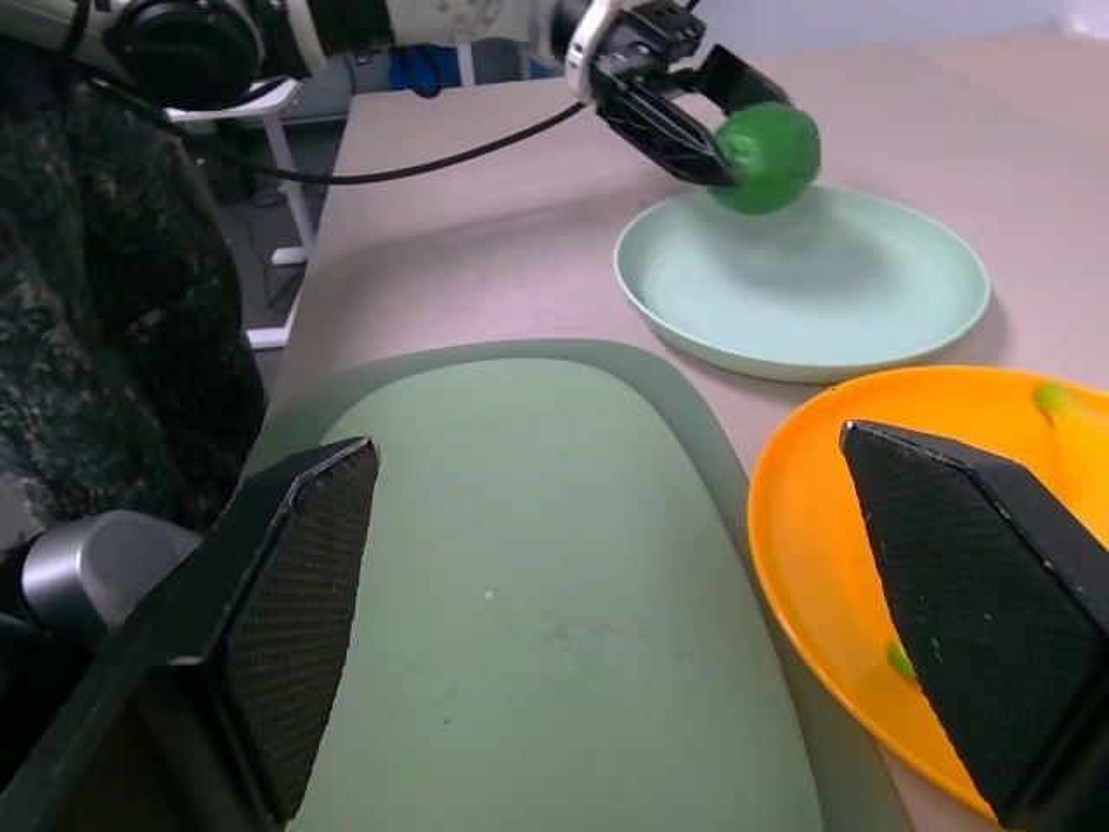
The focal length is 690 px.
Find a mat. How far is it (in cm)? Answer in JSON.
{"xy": [518, 607], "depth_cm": 24.0}
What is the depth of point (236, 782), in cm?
6.1
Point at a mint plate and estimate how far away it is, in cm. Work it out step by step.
Pixel: (817, 295)
Edges: (623, 290), (989, 279)
Span in pixels = √((989 − 623)² + (290 − 279)²) = 366 px
Physical span ≈ 18.4 cm
Distance = focal length × physical span / span in pixels = 690 × 18.4 / 366 = 34.7 cm
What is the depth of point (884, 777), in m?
0.19
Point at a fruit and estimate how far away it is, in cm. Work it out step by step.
Pixel: (766, 153)
Edges: (768, 103), (768, 214)
Span in pixels = 214 − 103 = 111 px
Physical span ≈ 5.5 cm
Distance = focal length × physical span / span in pixels = 690 × 5.5 / 111 = 34.2 cm
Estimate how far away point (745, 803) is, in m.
0.19
